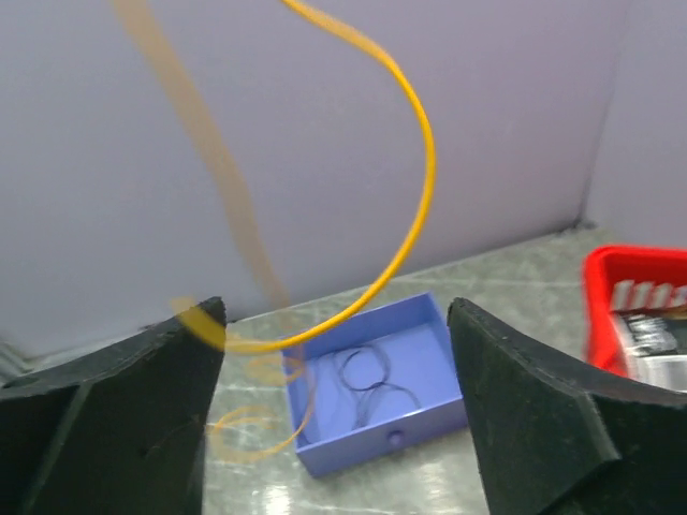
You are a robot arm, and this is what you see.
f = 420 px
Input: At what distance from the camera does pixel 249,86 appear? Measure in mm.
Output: 511 millimeters.
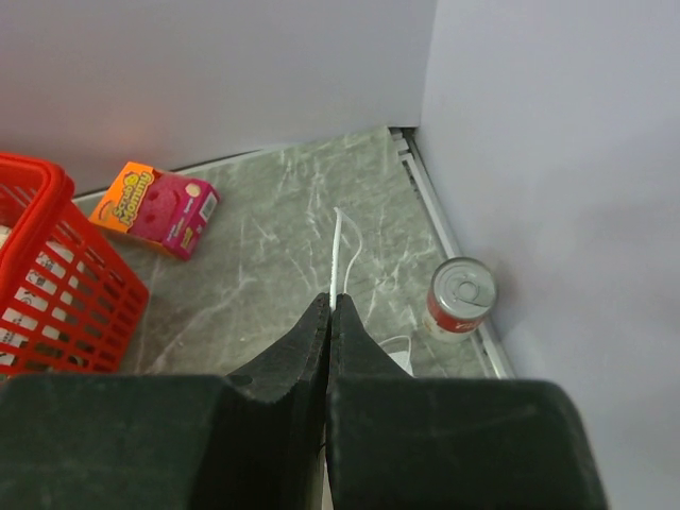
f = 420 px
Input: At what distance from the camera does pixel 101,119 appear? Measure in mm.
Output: 520 millimeters.
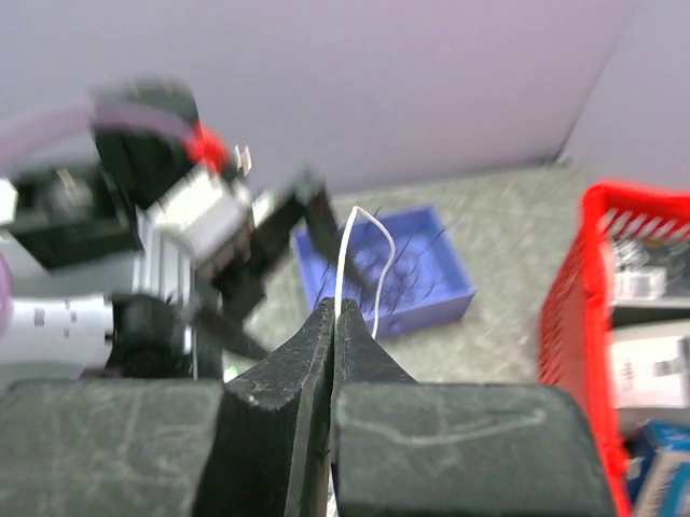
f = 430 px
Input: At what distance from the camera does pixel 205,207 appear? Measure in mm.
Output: 231 millimeters.
